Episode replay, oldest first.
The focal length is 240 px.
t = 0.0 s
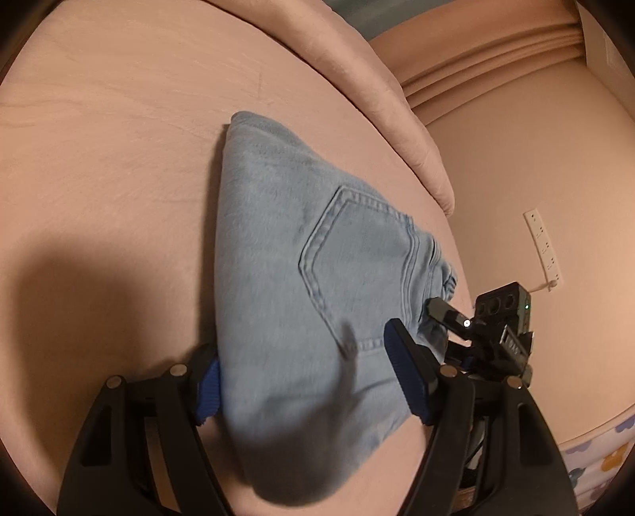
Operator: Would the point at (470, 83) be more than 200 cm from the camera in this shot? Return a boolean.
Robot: False
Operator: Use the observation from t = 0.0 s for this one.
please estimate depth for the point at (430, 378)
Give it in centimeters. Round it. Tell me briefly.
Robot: Roughly 7 cm.
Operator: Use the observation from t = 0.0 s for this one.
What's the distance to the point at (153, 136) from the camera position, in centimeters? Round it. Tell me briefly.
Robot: Its depth is about 10 cm.
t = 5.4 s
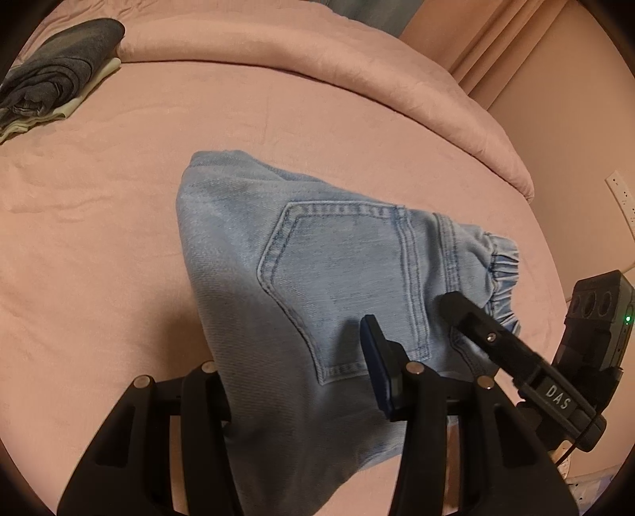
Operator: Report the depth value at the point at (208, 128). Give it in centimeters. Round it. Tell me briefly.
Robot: Maybe 22 cm.
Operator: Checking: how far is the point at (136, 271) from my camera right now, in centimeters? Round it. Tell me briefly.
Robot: I'd estimate 14 cm.
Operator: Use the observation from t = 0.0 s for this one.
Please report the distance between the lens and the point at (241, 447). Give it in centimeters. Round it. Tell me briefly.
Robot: Approximately 8 cm.
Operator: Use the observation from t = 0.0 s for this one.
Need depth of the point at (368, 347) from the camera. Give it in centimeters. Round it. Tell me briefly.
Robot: The depth is 13 cm.
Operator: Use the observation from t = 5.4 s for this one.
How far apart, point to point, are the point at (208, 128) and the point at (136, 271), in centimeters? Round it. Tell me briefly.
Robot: The distance is about 17 cm.
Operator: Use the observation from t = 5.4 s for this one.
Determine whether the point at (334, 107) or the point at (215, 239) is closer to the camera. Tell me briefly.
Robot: The point at (215, 239) is closer.
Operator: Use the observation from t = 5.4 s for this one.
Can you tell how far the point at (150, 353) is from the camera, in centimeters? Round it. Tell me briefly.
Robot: I'd say 12 cm.
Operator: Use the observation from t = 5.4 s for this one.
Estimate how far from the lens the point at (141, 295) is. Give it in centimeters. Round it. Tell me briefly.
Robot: That's 13 cm.
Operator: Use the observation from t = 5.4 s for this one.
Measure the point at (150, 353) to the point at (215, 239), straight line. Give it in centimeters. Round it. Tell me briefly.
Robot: I'd say 9 cm.
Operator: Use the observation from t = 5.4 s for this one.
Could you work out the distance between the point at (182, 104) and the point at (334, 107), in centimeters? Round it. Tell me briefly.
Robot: ~22 cm
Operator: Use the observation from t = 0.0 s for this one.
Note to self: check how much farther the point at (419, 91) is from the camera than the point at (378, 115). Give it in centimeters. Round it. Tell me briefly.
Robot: It's 72 cm deeper.
